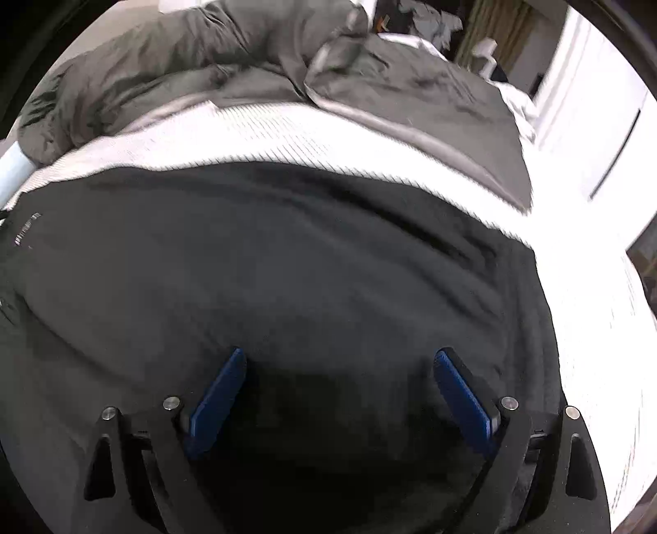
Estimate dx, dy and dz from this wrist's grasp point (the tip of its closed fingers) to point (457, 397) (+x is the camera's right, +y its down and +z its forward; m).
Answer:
(0.044, 0.006, -0.049)

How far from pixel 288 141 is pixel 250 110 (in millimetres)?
191

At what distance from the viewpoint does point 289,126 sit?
362 millimetres

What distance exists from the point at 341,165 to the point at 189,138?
28.5 cm

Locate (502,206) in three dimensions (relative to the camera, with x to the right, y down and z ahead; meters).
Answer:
(0.232, -0.106, 0.289)

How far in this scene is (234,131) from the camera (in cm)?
34.5

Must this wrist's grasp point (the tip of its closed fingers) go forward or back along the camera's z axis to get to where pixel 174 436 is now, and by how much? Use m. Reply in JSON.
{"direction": "back", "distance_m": 0.082}

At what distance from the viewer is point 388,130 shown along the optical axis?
36.2cm

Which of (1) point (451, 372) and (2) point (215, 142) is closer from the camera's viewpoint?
(1) point (451, 372)

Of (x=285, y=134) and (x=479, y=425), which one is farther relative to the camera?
(x=285, y=134)

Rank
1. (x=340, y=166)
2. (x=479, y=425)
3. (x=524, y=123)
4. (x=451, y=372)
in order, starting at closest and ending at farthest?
(x=479, y=425)
(x=451, y=372)
(x=340, y=166)
(x=524, y=123)

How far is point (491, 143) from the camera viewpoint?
35.6cm

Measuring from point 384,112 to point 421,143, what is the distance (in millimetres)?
97

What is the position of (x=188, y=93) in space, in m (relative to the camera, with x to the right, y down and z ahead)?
(-0.337, -0.428, 0.383)

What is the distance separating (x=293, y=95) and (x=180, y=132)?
238mm

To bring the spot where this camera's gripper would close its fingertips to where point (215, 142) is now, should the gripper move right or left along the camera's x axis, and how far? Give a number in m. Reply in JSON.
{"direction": "left", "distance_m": 0.190}

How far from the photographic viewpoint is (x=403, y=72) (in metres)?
0.451

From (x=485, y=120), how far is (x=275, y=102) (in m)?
0.481

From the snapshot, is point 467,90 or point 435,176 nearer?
point 435,176

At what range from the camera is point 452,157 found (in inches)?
12.67

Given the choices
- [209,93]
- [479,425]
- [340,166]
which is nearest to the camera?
[479,425]

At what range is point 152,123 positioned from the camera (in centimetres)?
37.7

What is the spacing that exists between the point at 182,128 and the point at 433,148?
1.507 ft

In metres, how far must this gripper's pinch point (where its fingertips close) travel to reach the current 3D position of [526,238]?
0.286

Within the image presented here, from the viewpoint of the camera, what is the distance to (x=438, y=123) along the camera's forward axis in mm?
349

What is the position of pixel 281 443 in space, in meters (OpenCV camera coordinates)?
(-0.024, 0.071, 0.093)

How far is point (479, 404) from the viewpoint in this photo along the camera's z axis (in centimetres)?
6.5
